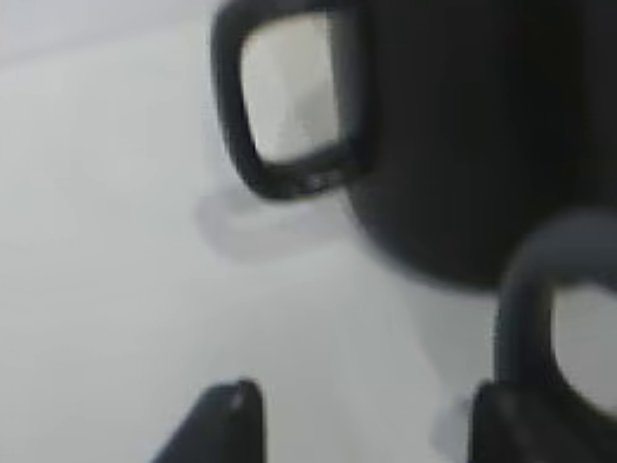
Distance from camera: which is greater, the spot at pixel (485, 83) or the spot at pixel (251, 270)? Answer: The spot at pixel (251, 270).
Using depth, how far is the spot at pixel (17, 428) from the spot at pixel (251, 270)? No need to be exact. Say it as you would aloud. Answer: Seven centimetres.
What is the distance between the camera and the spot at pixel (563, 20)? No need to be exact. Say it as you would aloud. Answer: Twenty-three centimetres.
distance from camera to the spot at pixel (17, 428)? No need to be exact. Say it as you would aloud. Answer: Twenty-six centimetres.
